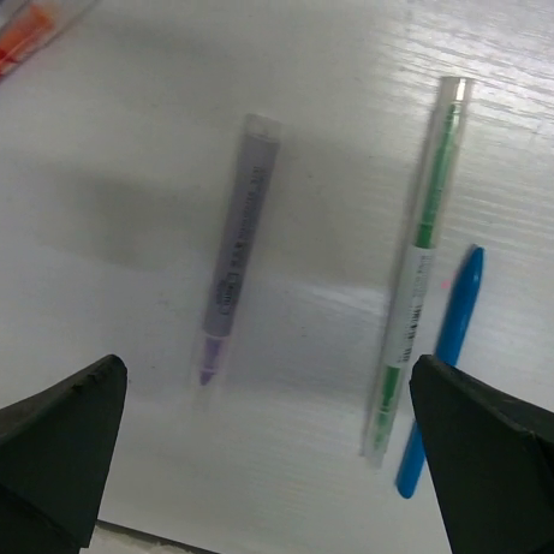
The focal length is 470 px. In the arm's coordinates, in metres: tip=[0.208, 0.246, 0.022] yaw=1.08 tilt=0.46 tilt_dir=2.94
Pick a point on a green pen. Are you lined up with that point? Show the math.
Green pen: pixel (448, 119)
Where the gripper would land: (282, 312)
Gap right in the picture ≈ 0.053 m
Gap up in the picture ≈ 0.071 m
Picture right, in the arm's axes = (cos(yaw), sin(yaw)) = (cos(1.08), sin(1.08)) = (0.471, 0.882)
Picture up, in the arm's axes = (-sin(yaw), cos(yaw)) = (-0.882, 0.471)
Move = gap right * picture right + gap up * picture up = 0.053 * (0.471, 0.882) + 0.071 * (-0.882, 0.471) = (-0.038, 0.080) m
Goal = tip + move = (0.208, 0.246) + (-0.038, 0.080) = (0.170, 0.326) m
Distance to move = sqrt((-0.038)^2 + 0.080^2) = 0.089 m
Lined up (within 0.02 m)? 0.089 >= 0.02, so no
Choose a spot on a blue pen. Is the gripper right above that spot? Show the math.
Blue pen: pixel (464, 295)
Where the gripper would land: (282, 312)
Gap right in the picture ≈ 0.066 m
Gap up in the picture ≈ 0.012 m
Picture right, in the arm's axes = (cos(yaw), sin(yaw)) = (cos(1.08), sin(1.08)) = (0.471, 0.882)
Picture up, in the arm's axes = (-sin(yaw), cos(yaw)) = (-0.882, 0.471)
Move = gap right * picture right + gap up * picture up = 0.066 * (0.471, 0.882) + 0.012 * (-0.882, 0.471) = (0.021, 0.064) m
Goal = tip + move = (0.208, 0.246) + (0.021, 0.064) = (0.229, 0.310) m
Distance to move = sqrt(0.021^2 + 0.064^2) = 0.067 m
Lined up (within 0.02 m)? 0.067 >= 0.02, so no
